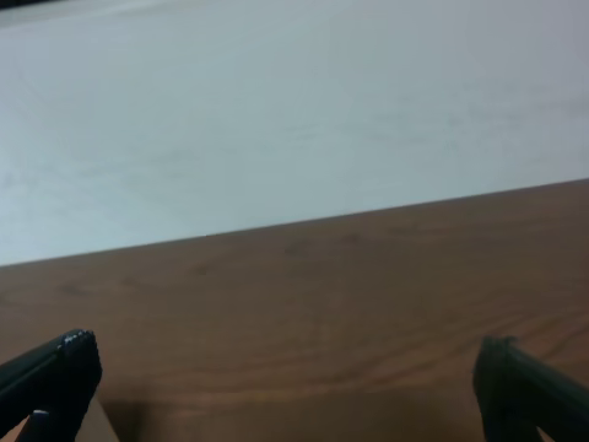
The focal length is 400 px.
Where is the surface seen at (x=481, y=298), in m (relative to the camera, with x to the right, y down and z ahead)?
(0.204, 0.085, 0.441)

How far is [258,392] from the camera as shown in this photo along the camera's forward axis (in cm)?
36.7

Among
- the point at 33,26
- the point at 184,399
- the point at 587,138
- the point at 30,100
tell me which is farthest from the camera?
the point at 587,138

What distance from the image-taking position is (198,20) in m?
0.522

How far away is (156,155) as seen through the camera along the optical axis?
598mm

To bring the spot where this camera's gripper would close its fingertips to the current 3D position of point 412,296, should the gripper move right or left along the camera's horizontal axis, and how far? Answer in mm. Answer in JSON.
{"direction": "right", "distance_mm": 138}

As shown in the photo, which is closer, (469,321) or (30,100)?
(469,321)

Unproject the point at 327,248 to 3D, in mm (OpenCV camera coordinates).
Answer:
(46, 40, 577)

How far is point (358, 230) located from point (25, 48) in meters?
0.533

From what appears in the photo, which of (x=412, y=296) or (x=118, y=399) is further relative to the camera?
(x=412, y=296)

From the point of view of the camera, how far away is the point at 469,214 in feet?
2.010

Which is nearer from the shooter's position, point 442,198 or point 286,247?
point 286,247

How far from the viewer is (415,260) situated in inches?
20.52

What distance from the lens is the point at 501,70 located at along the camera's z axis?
1.905 feet

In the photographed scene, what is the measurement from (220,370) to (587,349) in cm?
34.1

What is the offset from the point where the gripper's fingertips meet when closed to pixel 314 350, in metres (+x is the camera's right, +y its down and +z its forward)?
(0.024, 0.097, 0.309)

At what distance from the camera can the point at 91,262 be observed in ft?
2.070

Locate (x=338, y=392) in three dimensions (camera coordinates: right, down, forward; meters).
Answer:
(0.039, 0.153, 0.357)

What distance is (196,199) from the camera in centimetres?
63.4

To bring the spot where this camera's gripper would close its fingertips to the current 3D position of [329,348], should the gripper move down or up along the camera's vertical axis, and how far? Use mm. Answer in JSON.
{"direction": "down", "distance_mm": 94}

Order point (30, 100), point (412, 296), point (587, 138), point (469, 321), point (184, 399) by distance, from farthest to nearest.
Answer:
point (587, 138)
point (30, 100)
point (412, 296)
point (469, 321)
point (184, 399)

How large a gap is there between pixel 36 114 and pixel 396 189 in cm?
55.7

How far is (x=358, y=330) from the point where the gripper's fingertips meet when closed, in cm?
34.4

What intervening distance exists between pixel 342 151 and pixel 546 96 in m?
0.313

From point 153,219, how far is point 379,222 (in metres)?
0.362

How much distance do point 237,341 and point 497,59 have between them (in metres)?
0.524

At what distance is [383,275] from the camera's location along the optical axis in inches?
19.80
